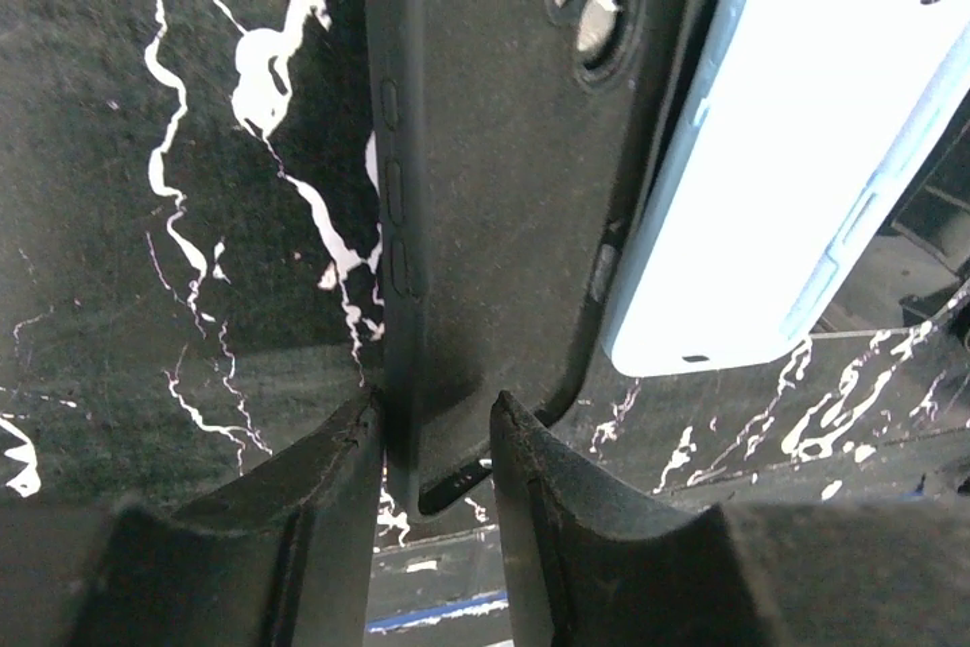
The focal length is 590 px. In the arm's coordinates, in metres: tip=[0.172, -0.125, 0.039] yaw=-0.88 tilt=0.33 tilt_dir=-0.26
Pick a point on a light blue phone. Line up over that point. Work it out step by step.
Light blue phone: at (800, 162)
Spot straight below the gripper: (427, 377)
Offset right in the picture ~ 0.109 m
Offset up in the picture ~ 0.044 m
Picture right, in the arm's axes = (cos(yaw), sin(yaw)) = (cos(-0.88), sin(-0.88)) = (0.637, -0.771)
Picture up, in the arm's axes = (-sin(yaw), cos(yaw)) = (0.771, 0.637)
Move = offset right * picture right + offset up * picture up = 0.109 * (0.637, -0.771) + 0.044 * (0.771, 0.637) = (0.103, -0.056) m
New position = tip + move = (0.172, -0.125) + (0.103, -0.056) = (0.275, -0.181) m
Length of the move = sqrt(0.103**2 + (-0.056)**2) = 0.117 m
Lined up already (within 0.02 m)? 0.117 >= 0.02, so no
